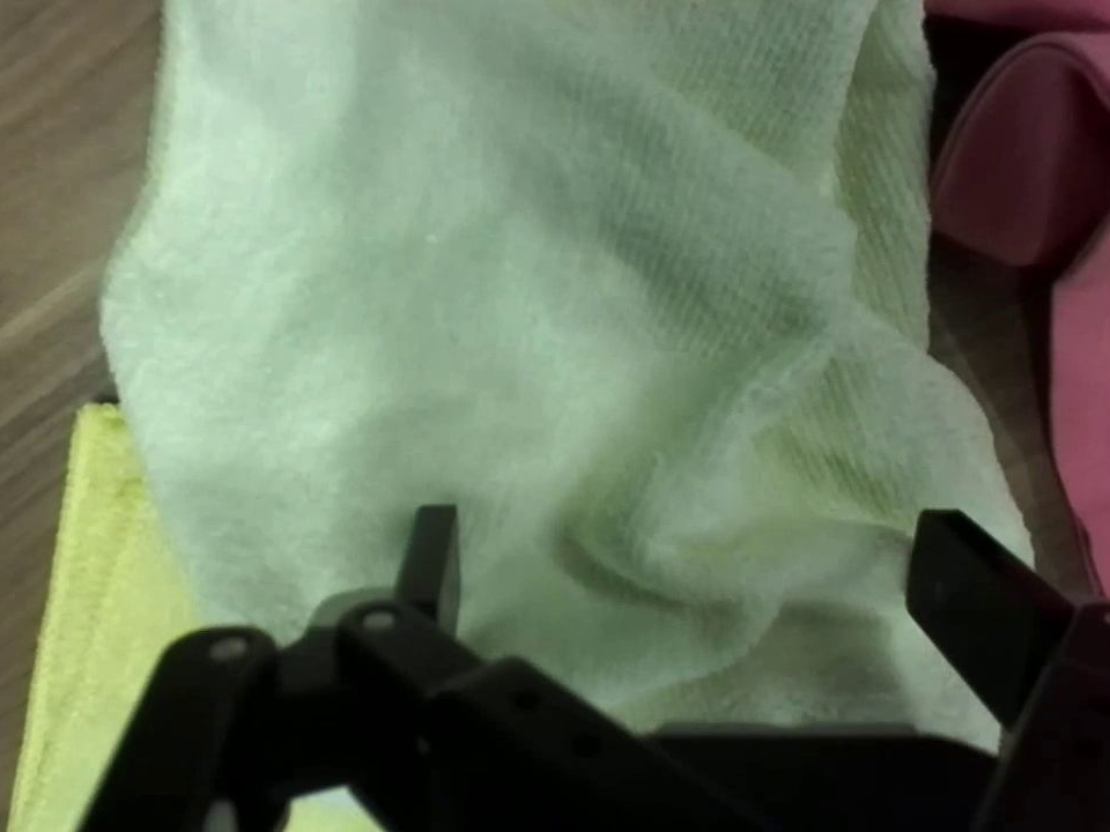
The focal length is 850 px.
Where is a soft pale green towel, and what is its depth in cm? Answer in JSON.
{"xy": [479, 288], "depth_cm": 17.2}
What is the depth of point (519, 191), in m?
0.17
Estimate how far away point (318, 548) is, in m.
0.17
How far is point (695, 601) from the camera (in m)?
0.16
